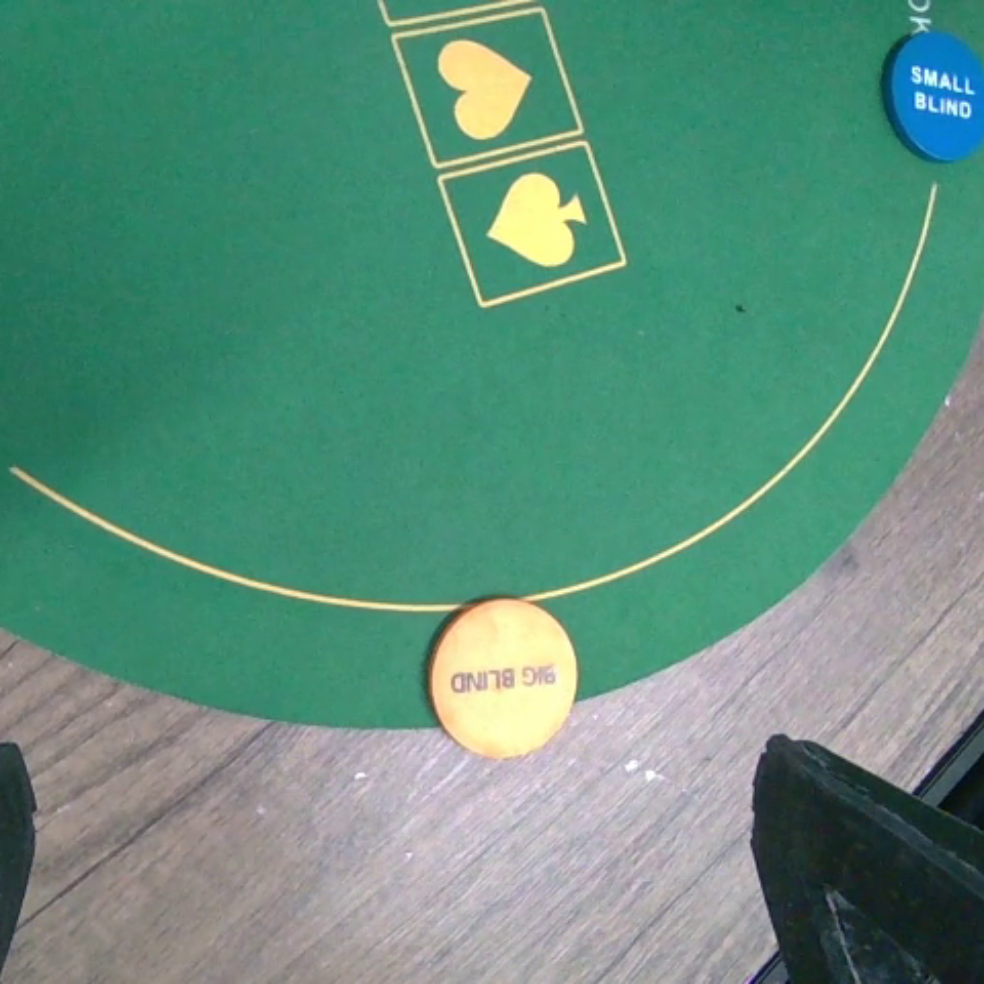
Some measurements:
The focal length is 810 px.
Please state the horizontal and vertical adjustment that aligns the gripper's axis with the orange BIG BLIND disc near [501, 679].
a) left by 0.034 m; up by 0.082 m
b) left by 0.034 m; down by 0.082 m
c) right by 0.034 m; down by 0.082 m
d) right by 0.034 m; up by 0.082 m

c)

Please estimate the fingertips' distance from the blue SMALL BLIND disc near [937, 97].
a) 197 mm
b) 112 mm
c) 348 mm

c)

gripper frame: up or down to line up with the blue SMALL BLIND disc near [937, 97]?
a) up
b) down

a)

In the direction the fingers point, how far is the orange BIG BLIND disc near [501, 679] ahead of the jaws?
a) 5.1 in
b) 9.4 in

a)

